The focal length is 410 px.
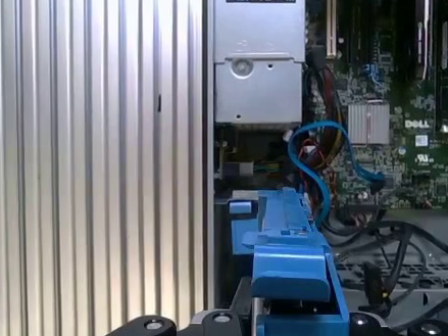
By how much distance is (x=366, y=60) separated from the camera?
1.385 ft

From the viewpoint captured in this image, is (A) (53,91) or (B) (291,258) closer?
(B) (291,258)

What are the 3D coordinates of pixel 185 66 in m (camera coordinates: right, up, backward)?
(-0.043, 0.113, -0.457)

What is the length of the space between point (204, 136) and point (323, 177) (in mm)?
186

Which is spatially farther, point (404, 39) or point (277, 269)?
point (404, 39)

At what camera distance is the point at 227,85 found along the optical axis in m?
0.290

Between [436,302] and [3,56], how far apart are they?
0.520m

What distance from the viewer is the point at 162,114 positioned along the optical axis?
45.9cm

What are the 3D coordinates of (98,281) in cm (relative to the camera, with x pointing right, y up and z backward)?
(-14.1, -12.8, -46.5)

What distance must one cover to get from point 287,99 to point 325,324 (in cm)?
20.7

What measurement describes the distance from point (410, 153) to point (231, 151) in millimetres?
213

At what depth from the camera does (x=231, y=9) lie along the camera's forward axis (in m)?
0.287

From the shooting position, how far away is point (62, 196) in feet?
1.530

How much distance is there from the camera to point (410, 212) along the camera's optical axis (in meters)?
0.438

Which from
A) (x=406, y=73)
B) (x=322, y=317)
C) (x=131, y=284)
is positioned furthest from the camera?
(x=131, y=284)

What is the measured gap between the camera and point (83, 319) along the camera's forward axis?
46.6 centimetres

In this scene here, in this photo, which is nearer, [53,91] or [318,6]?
[318,6]

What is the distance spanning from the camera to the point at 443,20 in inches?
15.94

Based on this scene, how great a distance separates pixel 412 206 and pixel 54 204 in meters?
0.399

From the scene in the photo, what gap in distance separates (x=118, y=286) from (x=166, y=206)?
0.351ft

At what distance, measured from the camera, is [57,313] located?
1.548 ft

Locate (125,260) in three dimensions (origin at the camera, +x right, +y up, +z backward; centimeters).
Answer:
(-11.2, -10.4, -46.5)

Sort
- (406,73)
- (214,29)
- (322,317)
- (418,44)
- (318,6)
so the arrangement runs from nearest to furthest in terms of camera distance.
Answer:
(322,317) → (214,29) → (418,44) → (406,73) → (318,6)
